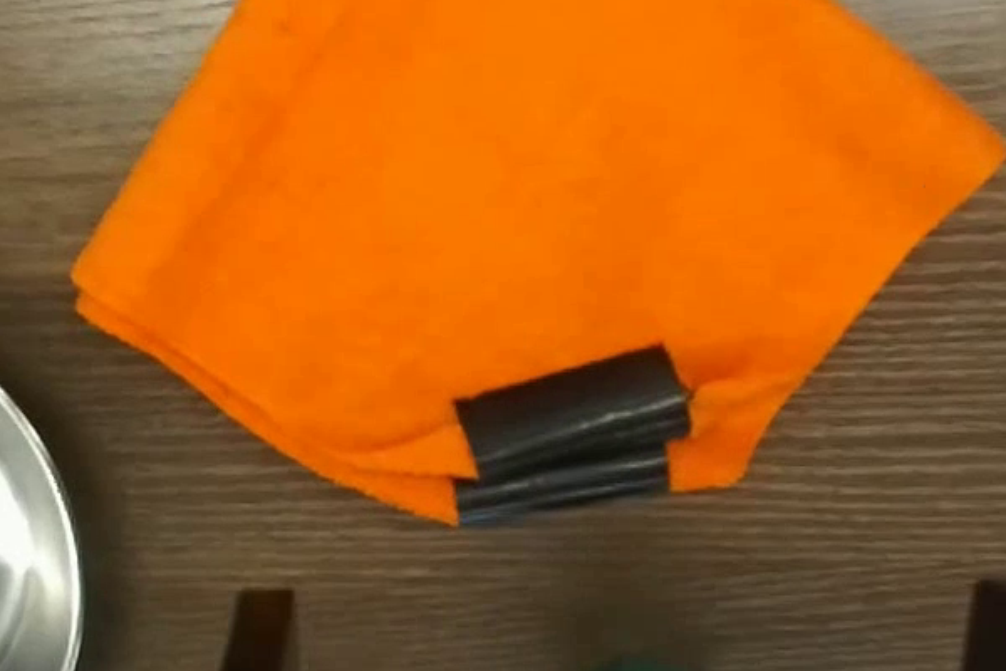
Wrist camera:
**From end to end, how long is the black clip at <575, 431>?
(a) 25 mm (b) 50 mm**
(b) 50 mm

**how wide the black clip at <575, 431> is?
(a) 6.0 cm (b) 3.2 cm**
(b) 3.2 cm

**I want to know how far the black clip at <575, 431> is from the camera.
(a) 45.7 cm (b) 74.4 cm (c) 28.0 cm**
(c) 28.0 cm

